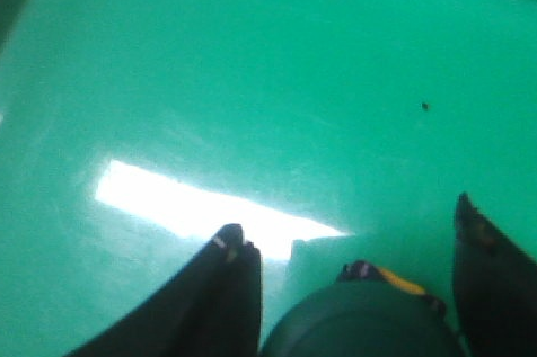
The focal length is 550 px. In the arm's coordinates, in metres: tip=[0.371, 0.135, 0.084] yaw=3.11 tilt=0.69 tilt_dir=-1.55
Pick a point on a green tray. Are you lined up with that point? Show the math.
Green tray: pixel (295, 45)
Going straight down, the gripper lands at: (361, 267)
Gap right in the picture: about -0.021 m
Gap up in the picture: about 0.076 m
Picture right, in the arm's axes = (cos(yaw), sin(yaw)) = (cos(3.11), sin(3.11)) = (-1.000, 0.032)
Picture up, in the arm's axes = (-sin(yaw), cos(yaw)) = (-0.032, -1.000)
Move = gap right * picture right + gap up * picture up = -0.021 * (-1.000, 0.032) + 0.076 * (-0.032, -1.000) = (0.019, -0.077) m
Target = tip + move = (0.371, 0.135) + (0.019, -0.077) = (0.390, 0.058) m
Length of the move = sqrt(0.019^2 + (-0.077)^2) = 0.079 m
Lined up (within 0.02 m)? 0.079 >= 0.02, so no
